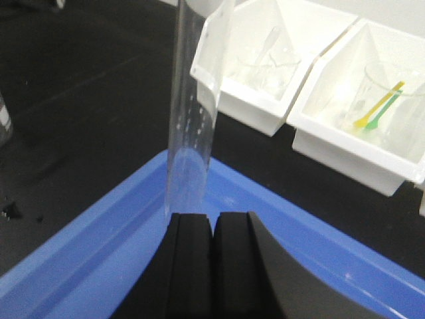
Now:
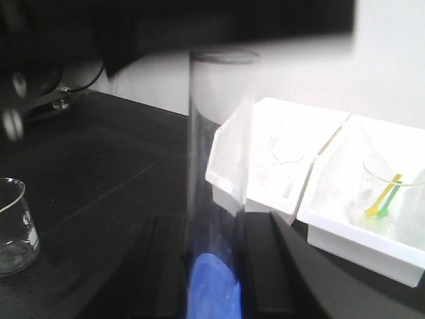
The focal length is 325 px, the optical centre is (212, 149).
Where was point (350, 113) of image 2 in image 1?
[359, 17]
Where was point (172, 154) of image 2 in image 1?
[159, 47]
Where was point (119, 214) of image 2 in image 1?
[98, 104]
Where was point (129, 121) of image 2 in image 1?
[113, 6]
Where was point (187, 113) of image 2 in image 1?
[176, 3]
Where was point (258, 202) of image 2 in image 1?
[247, 102]
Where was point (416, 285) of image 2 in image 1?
[391, 195]
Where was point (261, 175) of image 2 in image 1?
[253, 78]
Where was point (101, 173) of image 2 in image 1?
[79, 59]
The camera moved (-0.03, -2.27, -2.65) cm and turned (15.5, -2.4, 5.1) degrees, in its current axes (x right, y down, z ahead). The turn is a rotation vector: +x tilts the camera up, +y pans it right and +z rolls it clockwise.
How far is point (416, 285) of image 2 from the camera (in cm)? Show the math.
Match in image 1: (391, 195)
Lens distortion: small
Without the rotation = (391, 195) rotated by (-15.5, 2.4, -5.1) degrees = (431, 274)
Disparity in x = 431 - 416 = 15 px
Pixels from centre = 431 - 212 = 219 px
Depth = (focal length * move right - pixels from centre * move ahead) / disparity = (325 * (-0.03) - 219 * (-2.65)) / 15 = (-9.75 - (-580.35)) / 15 = 570.6 / 15 = 38.0 cm
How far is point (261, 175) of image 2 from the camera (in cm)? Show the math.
Match in image 1: (253, 78)
Lens distortion: small
Without the rotation = (253, 78) rotated by (-15.5, 2.4, -5.1) degrees = (263, 163)
Disparity in y = 163 - 175 = -12 px
Pixels from centre = 163 - 149 = 14 px
Depth = (focal length * move down - pixels from centre * move ahead) / disparity = (325 * (-2.27) - 14 * (-2.65)) / (-12) = (-737.75 - (-37.1)) / (-12) = -700.65 / (-12) = 58.4 cm
